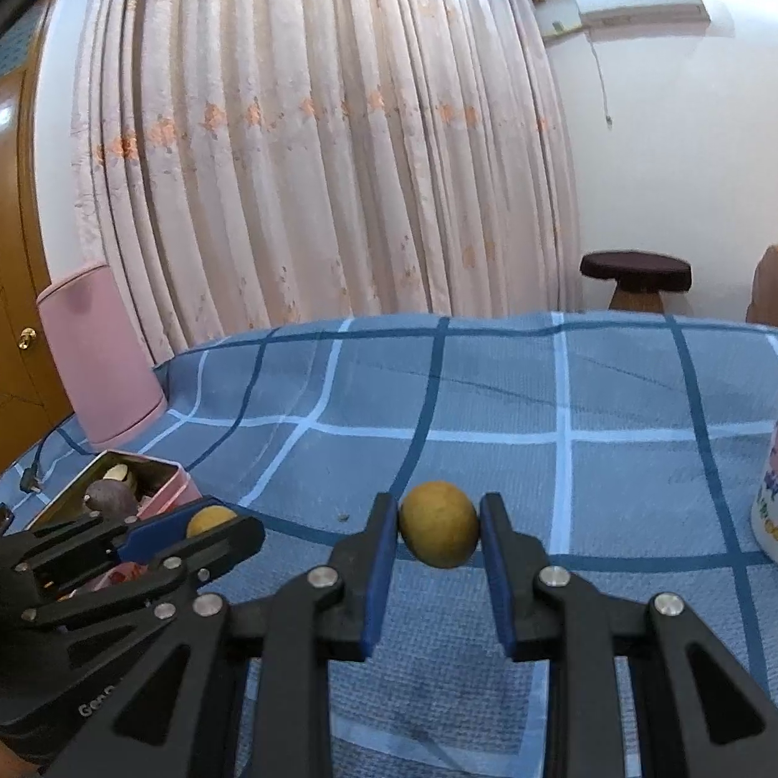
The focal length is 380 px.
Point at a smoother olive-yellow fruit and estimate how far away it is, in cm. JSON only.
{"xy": [437, 523], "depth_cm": 11.0}
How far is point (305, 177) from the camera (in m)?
1.029
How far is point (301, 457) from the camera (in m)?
0.281
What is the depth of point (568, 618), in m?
0.063
